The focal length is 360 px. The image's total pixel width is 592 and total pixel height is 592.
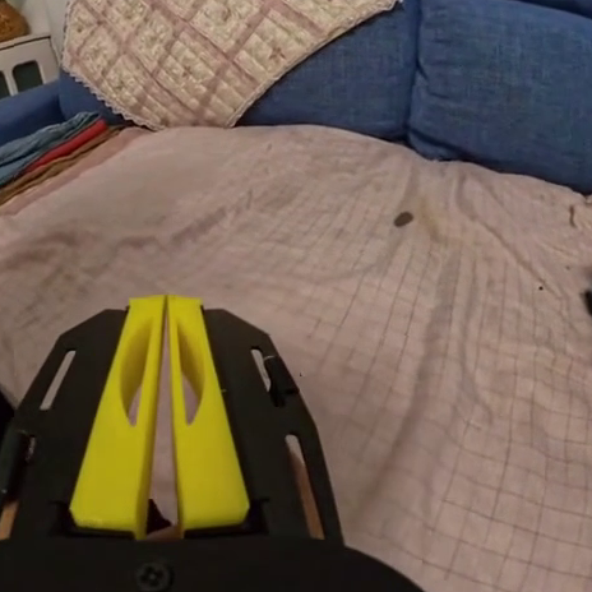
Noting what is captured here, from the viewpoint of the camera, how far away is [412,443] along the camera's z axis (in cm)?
26.3

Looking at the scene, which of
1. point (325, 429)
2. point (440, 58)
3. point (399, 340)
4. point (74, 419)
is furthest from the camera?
point (440, 58)

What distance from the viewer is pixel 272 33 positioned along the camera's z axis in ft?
2.21

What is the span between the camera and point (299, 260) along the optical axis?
1.416 ft

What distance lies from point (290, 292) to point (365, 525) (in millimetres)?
237

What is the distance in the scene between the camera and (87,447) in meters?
0.06

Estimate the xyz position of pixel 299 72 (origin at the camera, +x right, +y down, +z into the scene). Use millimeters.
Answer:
(34, -478, 705)

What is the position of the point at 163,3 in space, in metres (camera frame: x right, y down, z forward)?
(-0.290, -0.798, 0.738)

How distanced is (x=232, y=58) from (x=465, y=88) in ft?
1.65

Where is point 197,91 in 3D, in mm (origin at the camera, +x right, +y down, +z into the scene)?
(-219, -520, 800)

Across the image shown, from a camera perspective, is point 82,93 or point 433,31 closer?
point 433,31

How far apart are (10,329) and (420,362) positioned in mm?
438

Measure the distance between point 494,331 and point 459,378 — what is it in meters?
0.08

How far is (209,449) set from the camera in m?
0.07

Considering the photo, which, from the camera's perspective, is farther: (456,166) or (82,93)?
(82,93)

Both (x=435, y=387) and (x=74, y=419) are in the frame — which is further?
(x=435, y=387)

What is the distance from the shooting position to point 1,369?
287 millimetres

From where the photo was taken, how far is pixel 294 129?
2.522ft

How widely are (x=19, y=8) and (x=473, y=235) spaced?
224.4 centimetres

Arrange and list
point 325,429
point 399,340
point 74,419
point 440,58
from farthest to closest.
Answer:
point 440,58
point 399,340
point 325,429
point 74,419

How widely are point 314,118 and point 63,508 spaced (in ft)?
2.77

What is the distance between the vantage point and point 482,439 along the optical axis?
26.7 centimetres

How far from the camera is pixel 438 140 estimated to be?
2.248ft
